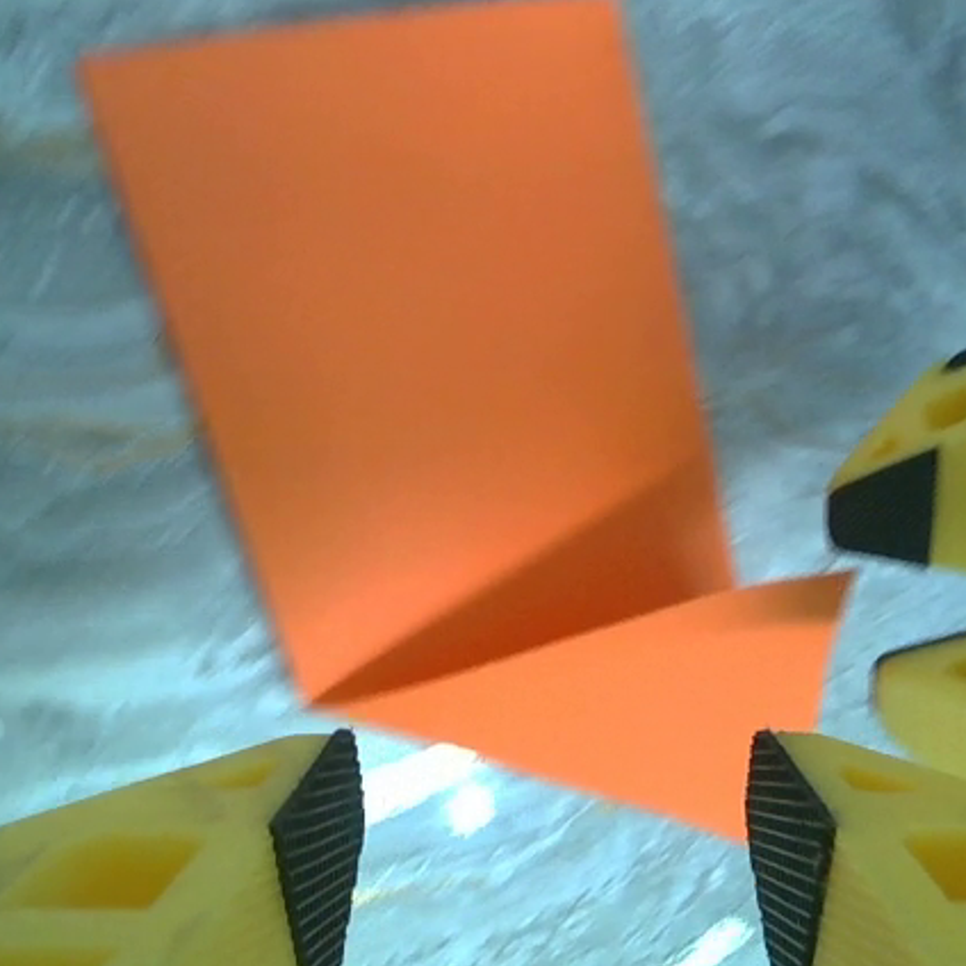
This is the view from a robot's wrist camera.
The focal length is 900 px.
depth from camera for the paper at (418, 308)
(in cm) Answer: roughly 15 centimeters
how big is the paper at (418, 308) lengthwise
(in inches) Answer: roughly 6 inches
